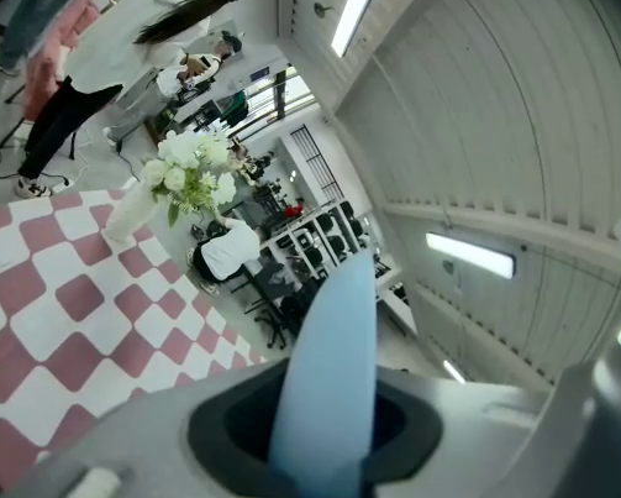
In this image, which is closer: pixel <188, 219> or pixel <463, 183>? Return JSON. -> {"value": "pixel <463, 183>"}
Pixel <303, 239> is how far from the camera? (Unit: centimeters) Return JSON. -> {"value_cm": 285}
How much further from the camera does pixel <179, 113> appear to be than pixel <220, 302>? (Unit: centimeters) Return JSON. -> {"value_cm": 53}
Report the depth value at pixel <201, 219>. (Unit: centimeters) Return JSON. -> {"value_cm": 237}
